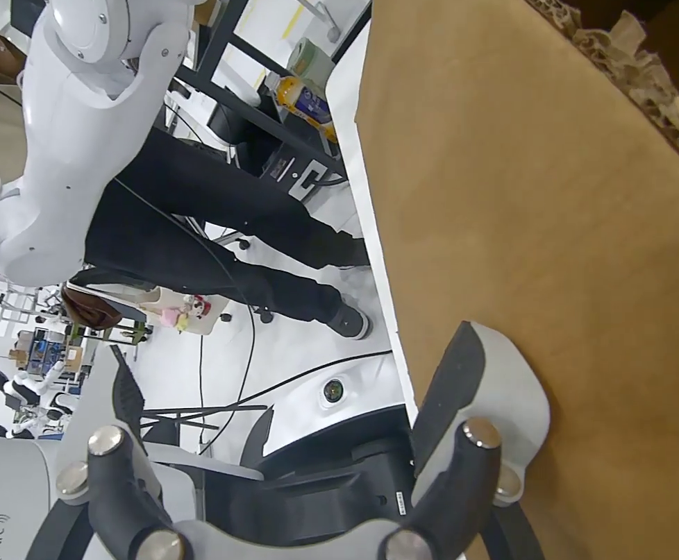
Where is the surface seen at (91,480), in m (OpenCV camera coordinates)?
(-0.051, 0.042, 0.060)

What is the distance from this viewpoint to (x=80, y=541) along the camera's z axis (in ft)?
0.199

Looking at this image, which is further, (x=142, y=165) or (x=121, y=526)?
(x=142, y=165)

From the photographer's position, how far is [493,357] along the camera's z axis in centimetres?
8.5

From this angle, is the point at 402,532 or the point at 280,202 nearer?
the point at 402,532

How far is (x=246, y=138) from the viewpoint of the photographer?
1.302m

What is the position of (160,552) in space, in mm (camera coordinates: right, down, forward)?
(-30, 46, 49)

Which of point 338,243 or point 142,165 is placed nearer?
point 142,165

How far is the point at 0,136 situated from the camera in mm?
489

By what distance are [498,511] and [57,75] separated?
0.394 metres

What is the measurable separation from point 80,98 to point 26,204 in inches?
6.26

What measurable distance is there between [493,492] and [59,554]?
0.088 m

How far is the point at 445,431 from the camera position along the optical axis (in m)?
0.080

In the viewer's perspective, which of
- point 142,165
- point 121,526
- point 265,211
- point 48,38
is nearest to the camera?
point 121,526

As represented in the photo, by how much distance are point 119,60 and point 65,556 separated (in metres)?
0.326

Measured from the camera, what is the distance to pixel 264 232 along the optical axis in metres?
0.835

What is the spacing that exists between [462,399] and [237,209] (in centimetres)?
75.7

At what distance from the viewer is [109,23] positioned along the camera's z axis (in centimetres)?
23.3

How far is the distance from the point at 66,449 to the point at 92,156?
13.22 inches

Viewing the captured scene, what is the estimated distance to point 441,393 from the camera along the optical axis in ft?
0.299

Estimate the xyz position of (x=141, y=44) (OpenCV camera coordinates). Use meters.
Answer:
(-0.158, -0.188, 0.258)

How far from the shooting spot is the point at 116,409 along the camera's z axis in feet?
0.263

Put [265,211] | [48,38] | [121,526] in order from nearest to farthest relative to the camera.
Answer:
[121,526]
[48,38]
[265,211]
